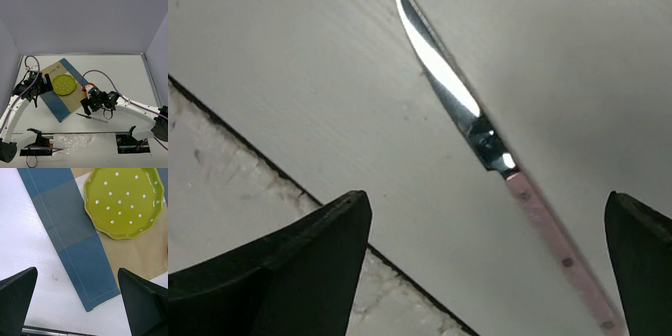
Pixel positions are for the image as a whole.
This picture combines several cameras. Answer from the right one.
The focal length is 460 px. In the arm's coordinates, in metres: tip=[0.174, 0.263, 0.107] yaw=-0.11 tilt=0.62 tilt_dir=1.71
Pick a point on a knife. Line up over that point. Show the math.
Knife: pixel (489, 143)
Where the gripper would land: (521, 124)
Gap right in the picture ≈ -0.017 m
Gap up in the picture ≈ -0.011 m
Picture right, in the arm's axes = (cos(yaw), sin(yaw)) = (cos(-0.11), sin(-0.11)) = (0.994, -0.110)
Picture up, in the arm's axes = (-sin(yaw), cos(yaw)) = (0.110, 0.994)
Move = gap right * picture right + gap up * picture up = -0.017 * (0.994, -0.110) + (-0.011) * (0.110, 0.994) = (-0.018, -0.009) m
Target = tip + move = (0.174, 0.263) + (-0.018, -0.009) = (0.156, 0.254) m
Distance to move = sqrt((-0.018)^2 + (-0.009)^2) = 0.02012 m
Lined up before the move (within 0.02 m)? 0.02012 >= 0.02, so no
